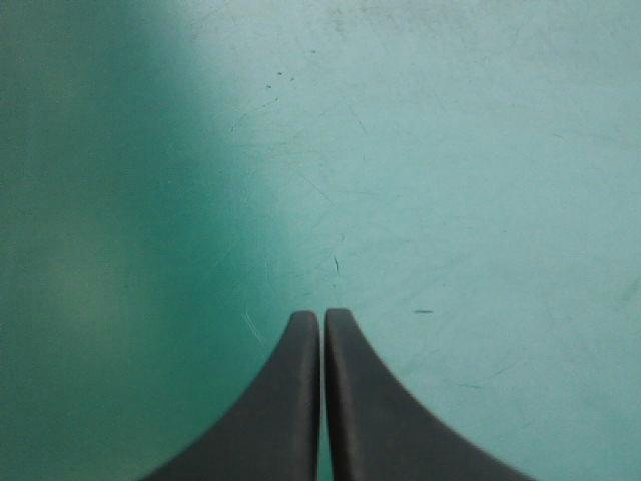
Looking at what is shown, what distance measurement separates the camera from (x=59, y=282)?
27.8 centimetres

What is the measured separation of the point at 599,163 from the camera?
27.7 cm

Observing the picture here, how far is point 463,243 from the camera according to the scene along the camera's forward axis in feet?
0.862

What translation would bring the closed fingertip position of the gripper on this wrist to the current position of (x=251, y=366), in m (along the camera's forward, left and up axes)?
(0.123, 0.033, -0.042)

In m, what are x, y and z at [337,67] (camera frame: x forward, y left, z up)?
(0.336, -0.014, 0.100)

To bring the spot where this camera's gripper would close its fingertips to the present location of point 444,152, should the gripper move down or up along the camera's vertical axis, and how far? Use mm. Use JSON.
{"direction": "up", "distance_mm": 69}

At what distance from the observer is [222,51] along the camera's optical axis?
356 millimetres

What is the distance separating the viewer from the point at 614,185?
0.269 meters

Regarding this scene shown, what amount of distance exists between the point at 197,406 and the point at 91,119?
0.208 meters

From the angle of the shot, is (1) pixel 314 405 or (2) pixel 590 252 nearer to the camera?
(1) pixel 314 405

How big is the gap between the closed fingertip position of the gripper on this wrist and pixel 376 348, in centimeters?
12.8

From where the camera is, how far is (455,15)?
0.348 m

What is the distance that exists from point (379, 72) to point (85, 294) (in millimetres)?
224

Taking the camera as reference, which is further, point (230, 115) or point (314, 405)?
point (230, 115)

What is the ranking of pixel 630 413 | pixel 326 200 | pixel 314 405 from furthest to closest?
pixel 326 200 → pixel 630 413 → pixel 314 405

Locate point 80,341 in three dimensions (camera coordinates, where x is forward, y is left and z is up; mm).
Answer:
(260, 122, -65)

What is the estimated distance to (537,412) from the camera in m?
0.220

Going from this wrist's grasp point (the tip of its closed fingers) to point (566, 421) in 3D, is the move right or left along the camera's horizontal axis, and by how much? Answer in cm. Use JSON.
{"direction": "right", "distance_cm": 10.7}

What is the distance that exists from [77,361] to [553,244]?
251 millimetres

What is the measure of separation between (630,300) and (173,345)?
224mm

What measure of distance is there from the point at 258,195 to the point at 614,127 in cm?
20.9

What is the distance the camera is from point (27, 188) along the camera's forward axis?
313 mm

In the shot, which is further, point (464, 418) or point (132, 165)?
point (132, 165)

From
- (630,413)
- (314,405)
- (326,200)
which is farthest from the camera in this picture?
(326,200)

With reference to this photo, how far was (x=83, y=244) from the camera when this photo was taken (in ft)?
0.946

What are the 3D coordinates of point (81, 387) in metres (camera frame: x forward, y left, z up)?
(0.248, 0.116, -0.085)

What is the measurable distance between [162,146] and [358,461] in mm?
287
